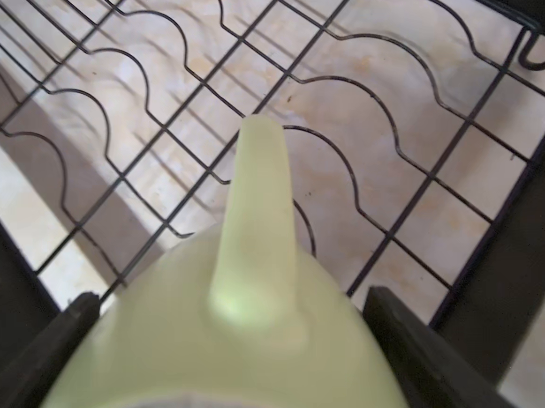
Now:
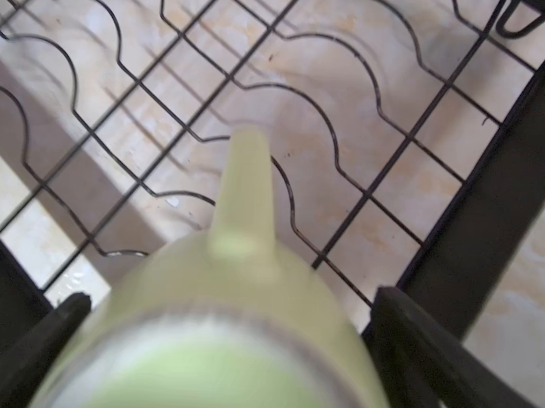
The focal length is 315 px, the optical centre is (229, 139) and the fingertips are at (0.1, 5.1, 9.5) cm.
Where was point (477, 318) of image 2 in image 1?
[513, 360]
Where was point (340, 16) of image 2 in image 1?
[355, 57]
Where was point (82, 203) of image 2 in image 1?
[113, 243]
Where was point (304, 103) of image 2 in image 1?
[322, 144]
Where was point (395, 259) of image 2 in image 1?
[423, 302]
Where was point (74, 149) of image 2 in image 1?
[107, 192]
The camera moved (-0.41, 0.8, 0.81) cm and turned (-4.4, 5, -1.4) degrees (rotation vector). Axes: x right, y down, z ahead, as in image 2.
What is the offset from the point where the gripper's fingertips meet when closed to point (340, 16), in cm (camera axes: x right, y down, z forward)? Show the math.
In image 1: (355, 57)
Lens distortion: small, but non-square pixels can throw off triangulation
Estimated depth ≈ 18.1 cm
Right of the camera ≈ 6.4 cm
Down from the camera ≈ -6.6 cm
Offset = (right, down, depth) - fingertips = (6.4, -6.6, 18.1) - (0.1, 5.1, 9.5) = (6.3, -11.7, 8.6) cm
Would the fingertips close on that exact spot? no
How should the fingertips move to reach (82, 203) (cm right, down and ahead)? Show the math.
In image 1: (113, 243)
Lens distortion: small, but non-square pixels can throw off triangulation
Estimated depth ≈ 17.7 cm
Right of the camera ≈ -8.3 cm
Down from the camera ≈ 3.3 cm
Offset = (right, down, depth) - fingertips = (-8.3, 3.3, 17.7) - (0.1, 5.1, 9.5) = (-8.4, -1.8, 8.2) cm
Would the fingertips close on that exact spot? no
